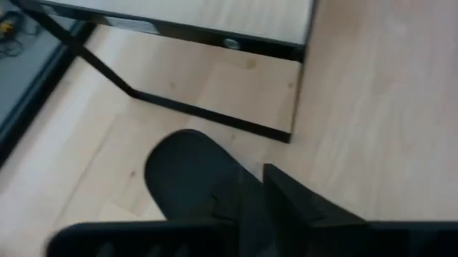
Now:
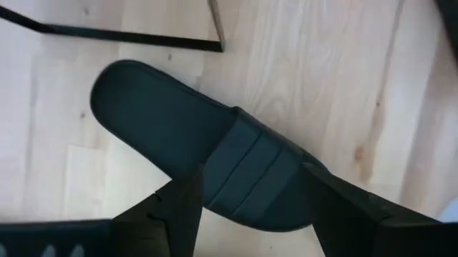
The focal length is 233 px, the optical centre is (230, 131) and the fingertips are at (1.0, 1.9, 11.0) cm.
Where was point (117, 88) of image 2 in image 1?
[175, 153]
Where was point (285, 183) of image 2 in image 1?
out of view
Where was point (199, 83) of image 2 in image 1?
[257, 168]
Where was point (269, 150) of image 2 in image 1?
out of view
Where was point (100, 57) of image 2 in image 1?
[169, 124]
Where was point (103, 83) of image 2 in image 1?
[163, 145]
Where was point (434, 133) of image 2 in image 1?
out of view
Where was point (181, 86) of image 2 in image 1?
[235, 164]
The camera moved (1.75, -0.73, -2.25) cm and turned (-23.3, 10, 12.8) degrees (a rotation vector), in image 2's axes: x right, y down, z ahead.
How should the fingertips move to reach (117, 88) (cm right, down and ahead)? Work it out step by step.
Match in image 1: (175, 153)
Lens distortion: small, but the point shifts too little to triangulate reliably
Depth by eye ≈ 23.3 cm
Right of the camera = (x - centre x) · depth / focal length = (117 - 230) · 23.3 / 233 = -11.3 cm
Down from the camera = (y - centre y) · depth / focal length = (88 - 131) · 23.3 / 233 = -4.3 cm
Offset = (right, down, depth) - fingertips = (-11.3, -4.3, 23.3) - (1.0, 1.9, 11.0) = (-12.3, -6.2, 12.3) cm
Between the fingers? no
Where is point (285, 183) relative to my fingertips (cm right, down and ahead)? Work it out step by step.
Match in image 1: out of view, so can't triangulate
Depth by eye ≈ 22.4 cm
Right of the camera = (x - centre x) · depth / focal length = (285 - 230) · 22.4 / 233 = 5.3 cm
Down from the camera = (y - centre y) · depth / focal length = (183 - 131) · 22.4 / 233 = 5.0 cm
Offset = (right, down, depth) - fingertips = (5.3, 5.0, 22.4) - (1.0, 1.9, 11.0) = (4.3, 3.1, 11.4) cm
Between the fingers? no
